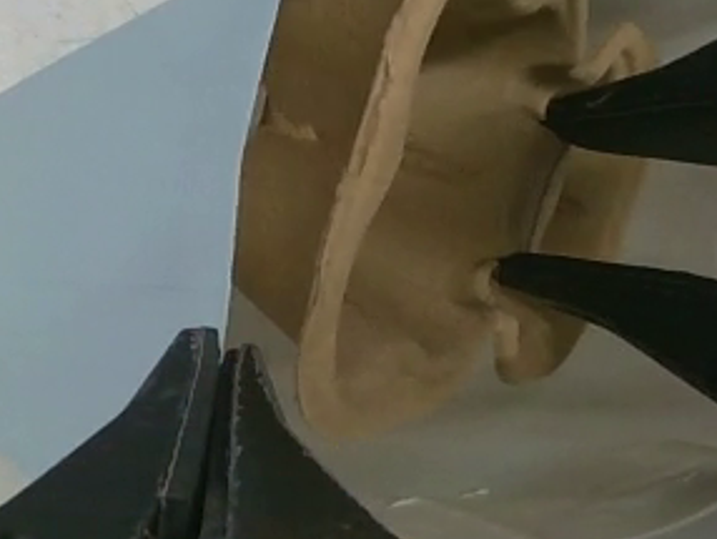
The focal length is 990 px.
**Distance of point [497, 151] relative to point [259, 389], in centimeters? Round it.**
14 centimeters

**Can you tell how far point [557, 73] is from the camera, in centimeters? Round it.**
24 centimeters

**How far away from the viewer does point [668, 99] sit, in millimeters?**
210 millimeters

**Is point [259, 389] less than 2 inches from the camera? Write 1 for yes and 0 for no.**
0

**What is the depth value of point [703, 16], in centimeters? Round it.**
25 centimeters

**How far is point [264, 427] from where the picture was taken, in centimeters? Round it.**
10 centimeters

